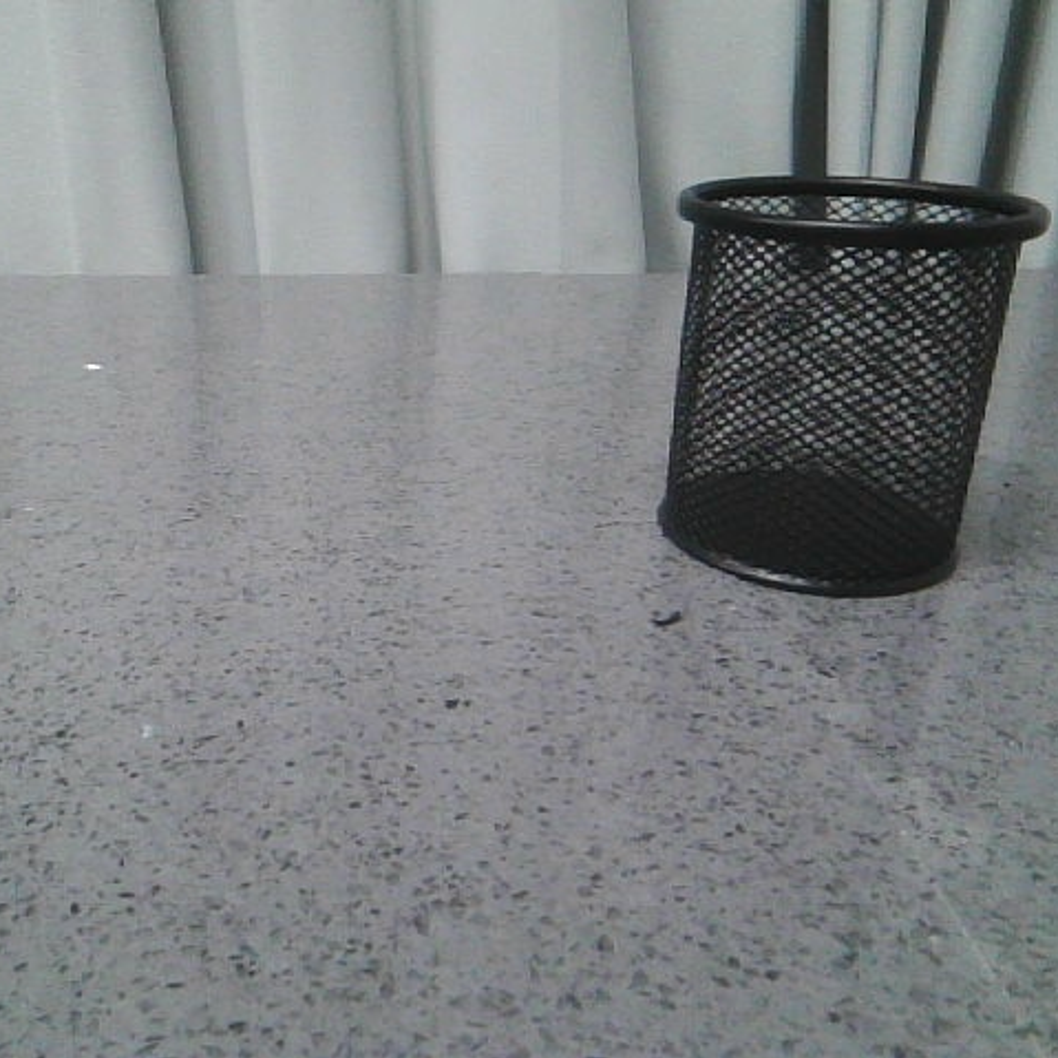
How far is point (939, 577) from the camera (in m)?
0.29
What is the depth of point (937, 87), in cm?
66.8
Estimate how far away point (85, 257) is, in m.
0.67
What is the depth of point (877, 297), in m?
0.26
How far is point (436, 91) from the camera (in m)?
0.66
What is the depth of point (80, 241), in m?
0.67
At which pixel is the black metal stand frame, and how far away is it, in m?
(809, 131), 0.765 m
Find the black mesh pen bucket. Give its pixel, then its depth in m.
(838, 336), 0.263 m
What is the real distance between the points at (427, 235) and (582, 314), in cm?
12.2
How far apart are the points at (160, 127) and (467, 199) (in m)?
0.19
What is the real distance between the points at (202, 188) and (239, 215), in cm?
3.0
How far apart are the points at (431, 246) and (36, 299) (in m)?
0.26
